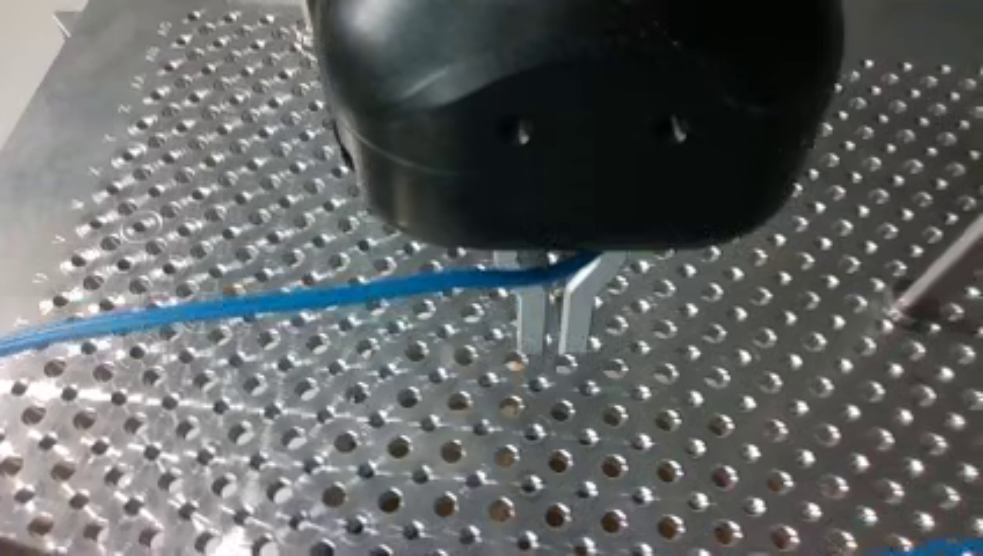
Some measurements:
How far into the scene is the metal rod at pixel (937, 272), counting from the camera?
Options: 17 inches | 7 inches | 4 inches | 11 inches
11 inches
